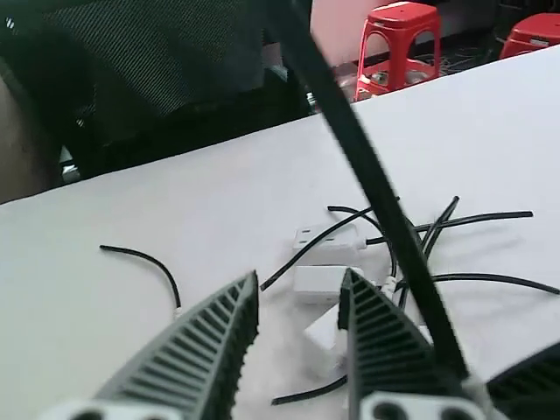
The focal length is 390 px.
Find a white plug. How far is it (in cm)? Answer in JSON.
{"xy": [318, 283], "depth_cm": 27.3}
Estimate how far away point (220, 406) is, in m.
0.087
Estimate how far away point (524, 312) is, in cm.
24.1
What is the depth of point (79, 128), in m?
0.614
